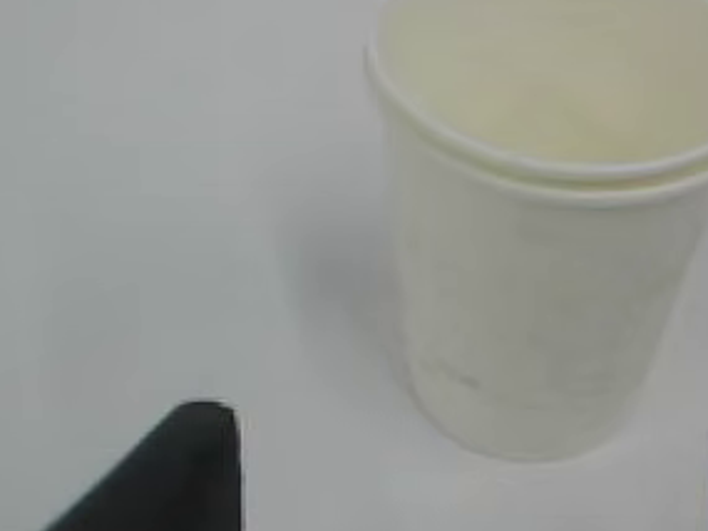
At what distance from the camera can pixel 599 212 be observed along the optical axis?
0.194 metres

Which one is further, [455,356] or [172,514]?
[455,356]

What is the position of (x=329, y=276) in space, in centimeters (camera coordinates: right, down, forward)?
(-0.6, 0.3, 30.1)

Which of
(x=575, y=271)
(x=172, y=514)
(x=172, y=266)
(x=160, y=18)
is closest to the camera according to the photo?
(x=172, y=514)

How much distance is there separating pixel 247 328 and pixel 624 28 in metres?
0.113

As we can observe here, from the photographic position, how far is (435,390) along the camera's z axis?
0.843 feet

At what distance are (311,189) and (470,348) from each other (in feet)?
0.338

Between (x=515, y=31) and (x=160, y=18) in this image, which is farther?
(x=160, y=18)

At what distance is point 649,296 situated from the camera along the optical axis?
221 millimetres

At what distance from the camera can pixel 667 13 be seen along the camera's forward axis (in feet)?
0.741

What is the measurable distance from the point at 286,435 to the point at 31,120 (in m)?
0.134

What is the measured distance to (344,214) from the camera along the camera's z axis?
0.317 meters

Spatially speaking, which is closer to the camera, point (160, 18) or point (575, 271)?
point (575, 271)

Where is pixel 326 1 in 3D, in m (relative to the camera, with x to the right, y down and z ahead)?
(-0.009, -0.085, 0.390)

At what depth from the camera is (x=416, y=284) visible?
0.237 m

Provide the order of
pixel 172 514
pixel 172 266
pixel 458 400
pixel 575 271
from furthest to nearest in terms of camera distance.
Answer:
pixel 172 266
pixel 458 400
pixel 575 271
pixel 172 514

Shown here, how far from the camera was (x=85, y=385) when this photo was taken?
0.278 meters

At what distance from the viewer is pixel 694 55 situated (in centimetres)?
22.0

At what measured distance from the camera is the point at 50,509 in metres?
0.256

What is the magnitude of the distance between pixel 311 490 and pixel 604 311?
0.076 meters

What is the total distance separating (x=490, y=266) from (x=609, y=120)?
0.164 feet

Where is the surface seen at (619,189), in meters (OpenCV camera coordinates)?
(0.042, -0.012, 0.192)
